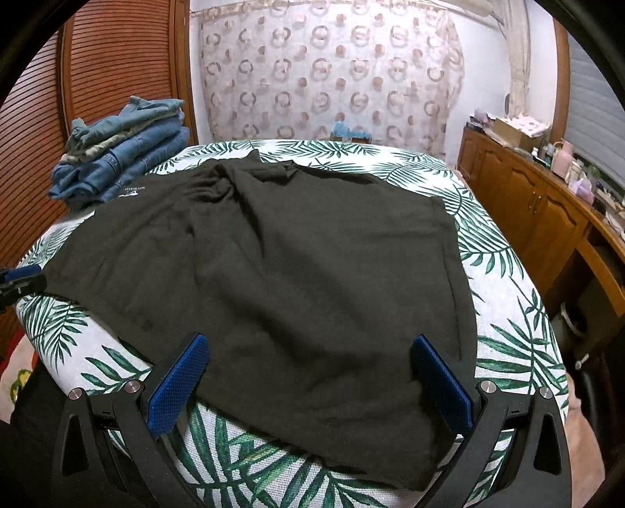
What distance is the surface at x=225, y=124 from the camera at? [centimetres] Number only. 187.4
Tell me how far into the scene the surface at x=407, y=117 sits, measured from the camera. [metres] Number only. 1.595
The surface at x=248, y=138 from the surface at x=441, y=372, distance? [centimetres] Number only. 232.3
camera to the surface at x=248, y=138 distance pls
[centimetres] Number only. 195.4
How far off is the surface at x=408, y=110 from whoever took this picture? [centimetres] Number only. 155.4
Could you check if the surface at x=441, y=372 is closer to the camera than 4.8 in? yes
